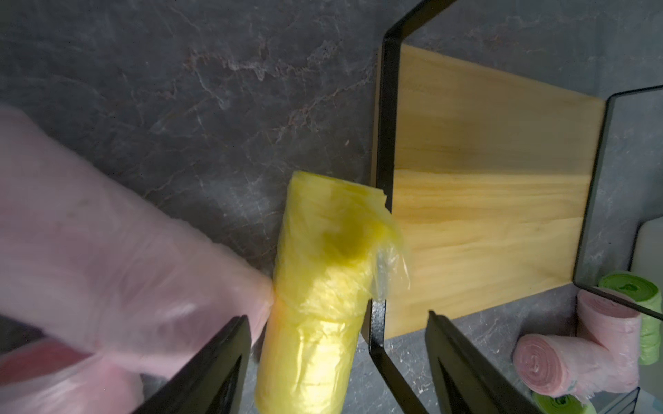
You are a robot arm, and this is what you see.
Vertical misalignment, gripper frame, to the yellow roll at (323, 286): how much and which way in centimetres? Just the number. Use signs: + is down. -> -0.4
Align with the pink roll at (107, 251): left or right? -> left
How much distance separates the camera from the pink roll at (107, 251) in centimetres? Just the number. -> 8.2
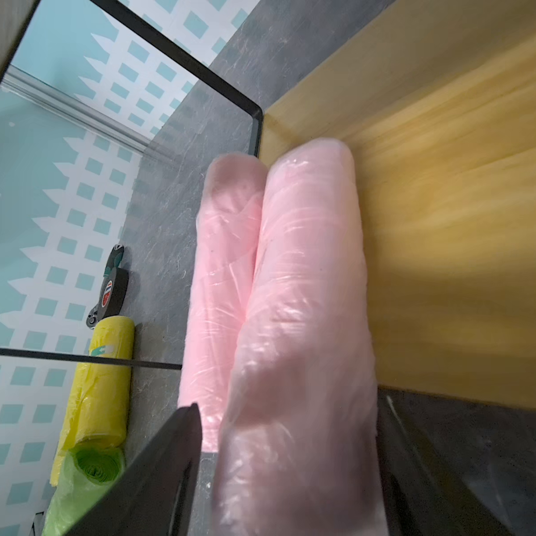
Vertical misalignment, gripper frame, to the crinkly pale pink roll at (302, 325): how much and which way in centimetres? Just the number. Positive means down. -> -2.9
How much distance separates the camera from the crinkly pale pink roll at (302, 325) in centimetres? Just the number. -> 9.4
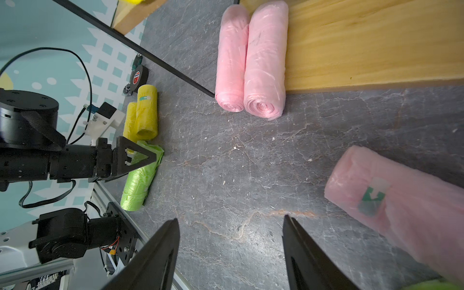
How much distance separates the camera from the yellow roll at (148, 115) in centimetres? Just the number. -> 40.5
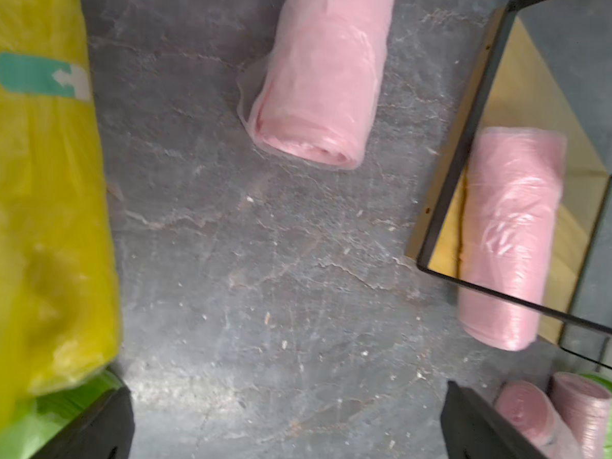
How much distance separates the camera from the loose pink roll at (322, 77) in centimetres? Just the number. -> 14.8
